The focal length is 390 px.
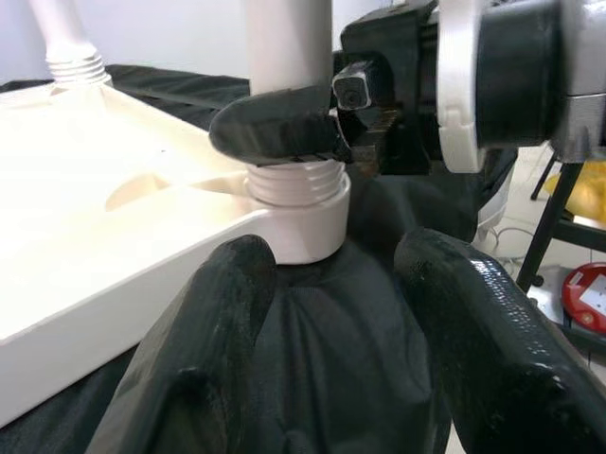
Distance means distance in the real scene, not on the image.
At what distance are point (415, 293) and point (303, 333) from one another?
0.072 metres

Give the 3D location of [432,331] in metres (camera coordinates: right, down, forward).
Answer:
(0.026, 0.022, 0.079)

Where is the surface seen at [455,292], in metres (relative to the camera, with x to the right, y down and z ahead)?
(0.027, 0.012, 0.069)

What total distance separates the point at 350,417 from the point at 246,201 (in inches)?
4.32

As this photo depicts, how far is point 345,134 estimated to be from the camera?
118mm

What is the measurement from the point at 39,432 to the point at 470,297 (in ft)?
0.435

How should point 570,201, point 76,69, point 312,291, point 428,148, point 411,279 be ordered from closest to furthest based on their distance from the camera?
point 411,279 < point 428,148 < point 312,291 < point 76,69 < point 570,201

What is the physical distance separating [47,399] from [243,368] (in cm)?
9.5

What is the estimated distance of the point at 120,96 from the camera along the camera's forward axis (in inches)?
12.04

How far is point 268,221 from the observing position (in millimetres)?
166

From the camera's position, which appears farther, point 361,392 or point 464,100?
point 361,392

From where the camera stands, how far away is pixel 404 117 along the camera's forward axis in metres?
0.111

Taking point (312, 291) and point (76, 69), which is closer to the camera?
point (312, 291)

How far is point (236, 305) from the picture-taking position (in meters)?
0.070

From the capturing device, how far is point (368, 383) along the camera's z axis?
131 mm

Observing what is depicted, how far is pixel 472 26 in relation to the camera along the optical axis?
94 mm

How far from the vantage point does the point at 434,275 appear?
0.246 feet
